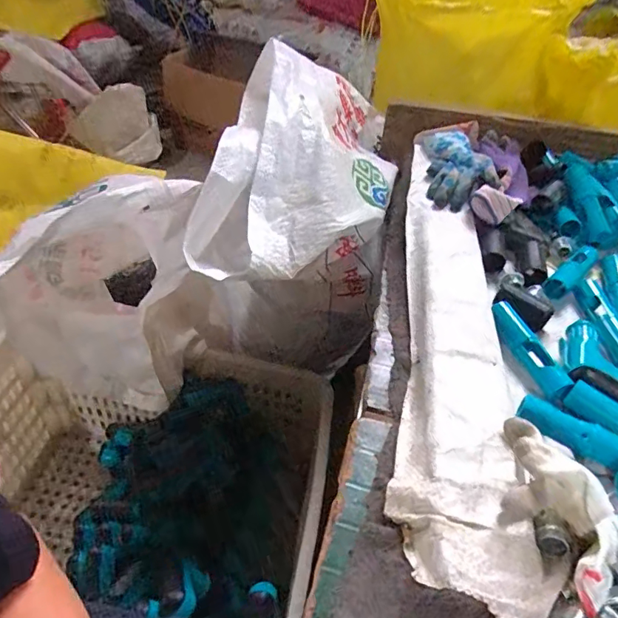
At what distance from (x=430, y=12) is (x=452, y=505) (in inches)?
37.65

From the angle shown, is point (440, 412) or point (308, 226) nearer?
point (440, 412)

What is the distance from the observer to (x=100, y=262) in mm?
904

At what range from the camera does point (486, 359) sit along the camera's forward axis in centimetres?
47.0

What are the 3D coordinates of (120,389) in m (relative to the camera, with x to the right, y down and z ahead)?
(-0.337, 0.144, 0.849)

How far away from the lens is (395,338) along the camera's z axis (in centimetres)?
53.7

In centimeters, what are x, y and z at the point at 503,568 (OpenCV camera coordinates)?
(13.5, 18.0, 32.9)

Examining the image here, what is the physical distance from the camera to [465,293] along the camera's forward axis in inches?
21.14

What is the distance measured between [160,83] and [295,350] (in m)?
2.064

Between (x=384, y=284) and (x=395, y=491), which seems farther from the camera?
(x=384, y=284)

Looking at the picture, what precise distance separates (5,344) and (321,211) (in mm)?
595

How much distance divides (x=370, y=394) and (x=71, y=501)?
2.441 ft

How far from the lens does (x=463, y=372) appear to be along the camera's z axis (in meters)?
0.451

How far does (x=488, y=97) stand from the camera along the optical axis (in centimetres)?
99.2

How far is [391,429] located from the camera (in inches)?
17.49

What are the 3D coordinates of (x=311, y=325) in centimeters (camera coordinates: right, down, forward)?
(0.4, 2.8, 80.6)

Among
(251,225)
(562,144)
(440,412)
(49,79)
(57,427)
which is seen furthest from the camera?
(49,79)

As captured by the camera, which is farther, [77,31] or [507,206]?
[77,31]

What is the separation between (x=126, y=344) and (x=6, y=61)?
1.351 metres

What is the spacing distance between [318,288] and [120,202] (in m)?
0.312

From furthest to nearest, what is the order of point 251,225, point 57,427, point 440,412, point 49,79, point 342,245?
point 49,79 → point 57,427 → point 342,245 → point 251,225 → point 440,412

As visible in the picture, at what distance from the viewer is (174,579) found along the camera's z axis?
0.587 m

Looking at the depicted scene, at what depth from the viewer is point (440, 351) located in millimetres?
472
